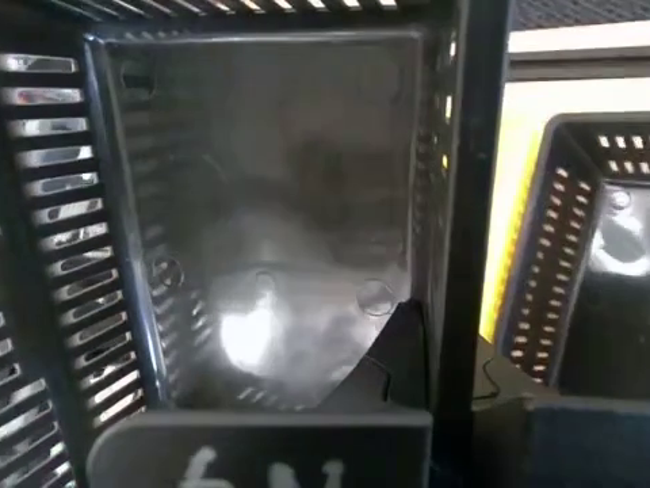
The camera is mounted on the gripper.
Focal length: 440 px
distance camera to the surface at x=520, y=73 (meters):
0.30
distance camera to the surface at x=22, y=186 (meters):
0.16
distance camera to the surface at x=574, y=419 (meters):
0.04
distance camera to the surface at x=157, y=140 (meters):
0.18
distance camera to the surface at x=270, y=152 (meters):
0.17
